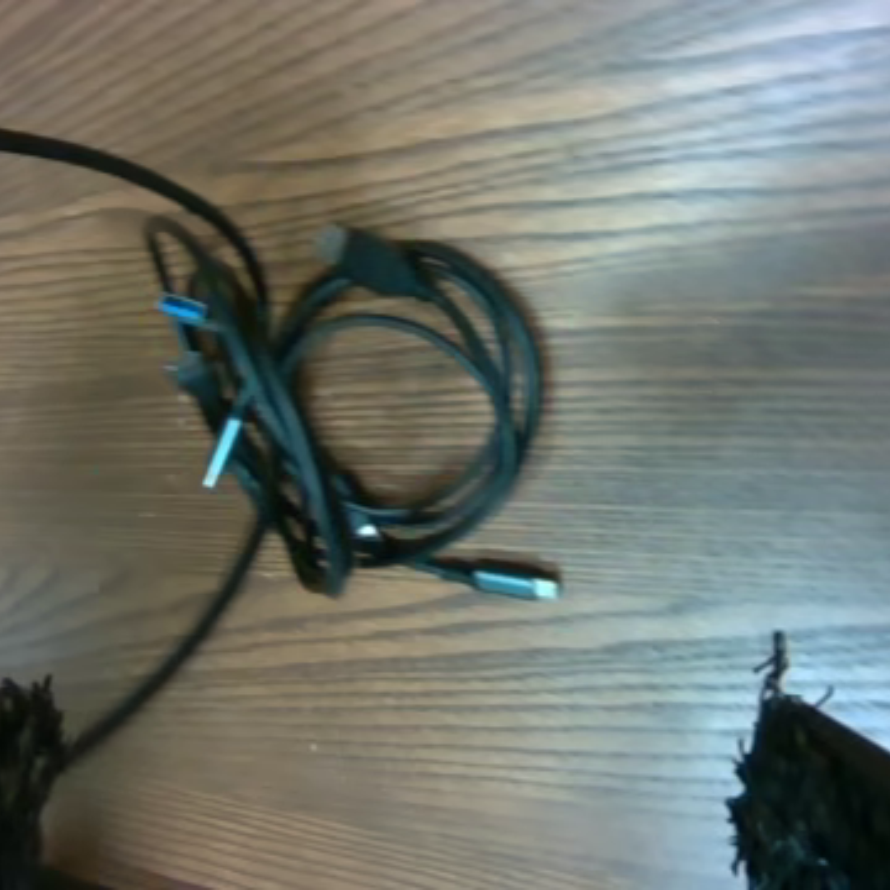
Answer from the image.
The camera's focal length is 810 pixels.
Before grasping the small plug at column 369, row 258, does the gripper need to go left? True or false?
true

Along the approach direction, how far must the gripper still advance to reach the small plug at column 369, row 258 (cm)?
Close to 18.8 cm.

